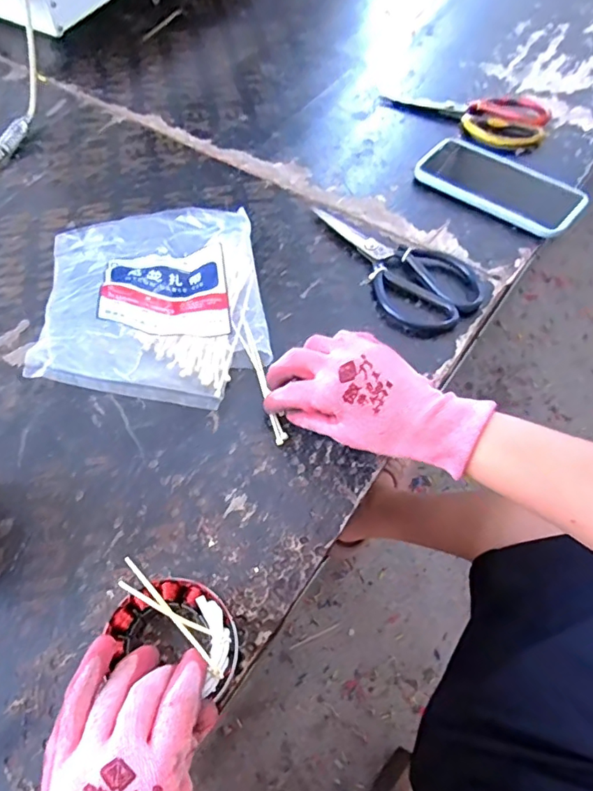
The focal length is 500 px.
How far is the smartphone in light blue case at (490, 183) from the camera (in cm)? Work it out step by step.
Edge pixels: (425, 155), (575, 220)
Physical size ≈ 18.0 cm
Size in pixels = sqrt((575 - 425)^2 + (220 - 155)^2) = 163 px
Distance from the camera = focal length * physical size / size in pixels = 500 * 18.0 / 163 = 55.2 cm
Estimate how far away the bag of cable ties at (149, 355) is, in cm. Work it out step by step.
Edge pixels: (25, 353), (272, 353)
Physical size ≈ 22.8 cm
Size in pixels = 272 - 25 = 247 px
Distance from the camera = focal length * physical size / size in pixels = 500 * 22.8 / 247 = 46.2 cm
